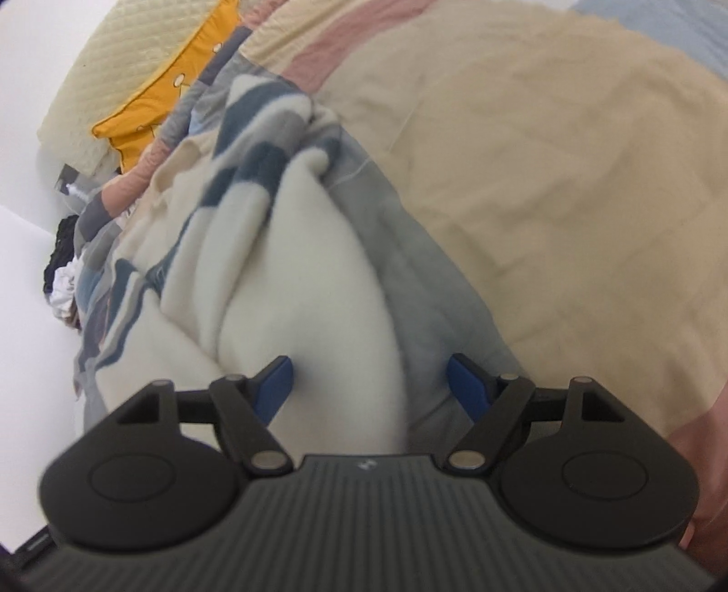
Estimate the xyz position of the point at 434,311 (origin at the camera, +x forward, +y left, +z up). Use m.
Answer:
(0.168, -0.033, -0.013)

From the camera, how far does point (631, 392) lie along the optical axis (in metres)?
0.103

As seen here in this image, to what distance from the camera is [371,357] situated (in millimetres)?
153

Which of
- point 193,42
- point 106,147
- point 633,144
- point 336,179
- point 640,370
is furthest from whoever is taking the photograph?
point 106,147

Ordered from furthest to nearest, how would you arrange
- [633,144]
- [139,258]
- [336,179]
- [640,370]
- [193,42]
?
1. [193,42]
2. [139,258]
3. [336,179]
4. [633,144]
5. [640,370]

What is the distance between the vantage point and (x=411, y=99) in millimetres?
247

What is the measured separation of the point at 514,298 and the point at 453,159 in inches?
3.79

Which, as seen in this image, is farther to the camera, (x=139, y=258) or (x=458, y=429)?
(x=139, y=258)

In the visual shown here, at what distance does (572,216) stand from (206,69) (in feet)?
2.717

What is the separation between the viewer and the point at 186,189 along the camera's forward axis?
0.444 metres

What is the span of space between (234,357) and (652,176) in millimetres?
268

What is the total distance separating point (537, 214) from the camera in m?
0.155

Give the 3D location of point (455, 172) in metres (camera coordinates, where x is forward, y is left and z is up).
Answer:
(0.189, -0.051, 0.067)

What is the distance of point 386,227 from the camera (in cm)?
20.9

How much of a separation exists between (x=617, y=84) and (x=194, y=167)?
1.858ft

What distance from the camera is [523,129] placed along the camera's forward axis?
0.177 metres

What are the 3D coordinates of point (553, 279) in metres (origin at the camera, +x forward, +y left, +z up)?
(0.141, -0.085, 0.003)

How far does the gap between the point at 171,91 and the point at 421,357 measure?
1.106m

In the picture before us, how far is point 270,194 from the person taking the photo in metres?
0.240

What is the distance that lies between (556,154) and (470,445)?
16.7 centimetres

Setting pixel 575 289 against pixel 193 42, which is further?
pixel 193 42

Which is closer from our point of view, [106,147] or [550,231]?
[550,231]

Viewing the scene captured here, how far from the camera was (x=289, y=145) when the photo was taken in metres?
0.250
